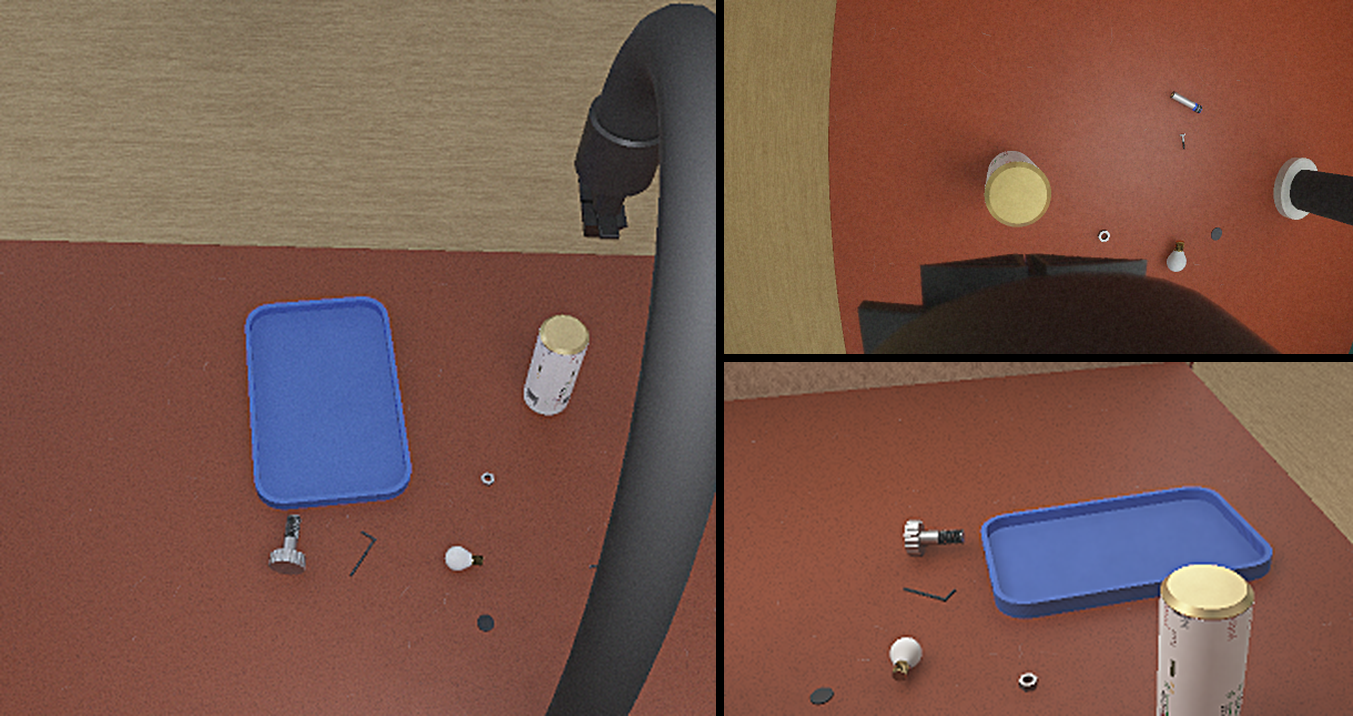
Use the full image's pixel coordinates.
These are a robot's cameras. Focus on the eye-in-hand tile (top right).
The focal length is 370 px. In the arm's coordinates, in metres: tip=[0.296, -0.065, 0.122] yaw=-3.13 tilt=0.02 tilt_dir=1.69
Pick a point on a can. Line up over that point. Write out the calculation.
Can: at (1016, 190)
Going straight down, the gripper lands at: (1008, 196)
Gap right in the picture ≈ 0.006 m
Gap up in the picture ≈ 0.005 m
Picture right, in the arm's axes = (cos(yaw), sin(yaw)) = (cos(-3.13), sin(-3.13)) = (-1.000, -0.012)
Picture up, in the arm's axes = (-sin(yaw), cos(yaw)) = (0.012, -1.000)
Move = gap right × picture right + gap up × picture up = 0.006 × (-1.000, -0.012) + 0.005 × (0.012, -1.000) = (-0.006, -0.005) m
Goal = tip + move = (0.296, -0.065) + (-0.006, -0.005) = (0.290, -0.070) m
Length of the move = √((-0.006)² + (-0.005)²) = 0.008 m
Lined up before the move (within 0.02 m)? 0.008 < 0.02, so yes
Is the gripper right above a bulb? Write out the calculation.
Bulb: at (1177, 257)
Going straight down, the gripper lands at: (1008, 196)
Gap right in the picture ≈ 0.212 m
Gap up in the picture ≈ -0.105 m
Picture right, in the arm's axes = (cos(yaw), sin(yaw)) = (cos(-3.13), sin(-3.13)) = (-1.000, -0.012)
Picture up, in the arm's axes = (-sin(yaw), cos(yaw)) = (0.012, -1.000)
Move = gap right × picture right + gap up × picture up = 0.212 × (-1.000, -0.012) + (-0.105) × (0.012, -1.000) = (-0.213, 0.102) m
Goal = tip + move = (0.296, -0.065) + (-0.213, 0.102) = (0.083, 0.037) m
Length of the move = √((-0.213)² + 0.102²) = 0.236 m
Lined up (within 0.02 m)? 0.236 ≥ 0.02, so no
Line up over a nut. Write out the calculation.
Nut: at (1105, 237)
Going straight down, the gripper lands at: (1008, 196)
Gap right in the picture ≈ 0.121 m
Gap up in the picture ≈ -0.077 m
Picture right, in the arm's axes = (cos(yaw), sin(yaw)) = (cos(-3.13), sin(-3.13)) = (-1.000, -0.012)
Picture up, in the arm's axes = (-sin(yaw), cos(yaw)) = (0.012, -1.000)
Move = gap right × picture right + gap up × picture up = 0.121 × (-1.000, -0.012) + (-0.077) × (0.012, -1.000) = (-0.122, 0.076) m
Goal = tip + move = (0.296, -0.065) + (-0.122, 0.076) = (0.174, 0.011) m
Length of the move = √((-0.122)² + 0.076²) = 0.144 m
Lined up before the move (within 0.02 m)? 0.144 ≥ 0.02, so no
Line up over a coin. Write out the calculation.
Coin: at (1215, 233)
Going straight down, the gripper lands at: (1008, 196)
Gap right in the picture ≈ 0.280 m
Gap up in the picture ≈ -0.085 m
Picture right, in the arm's axes = (cos(yaw), sin(yaw)) = (cos(-3.13), sin(-3.13)) = (-1.000, -0.012)
Picture up, in the arm's axes = (-sin(yaw), cos(yaw)) = (0.012, -1.000)
Move = gap right × picture right + gap up × picture up = 0.280 × (-1.000, -0.012) + (-0.085) × (0.012, -1.000) = (-0.281, 0.082) m
Goal = tip + move = (0.296, -0.065) + (-0.281, 0.082) = (0.015, 0.017) m
Length of the move = √((-0.281)² + 0.082²) = 0.293 m
Lined up before the move (within 0.02 m)? 0.293 ≥ 0.02, so no
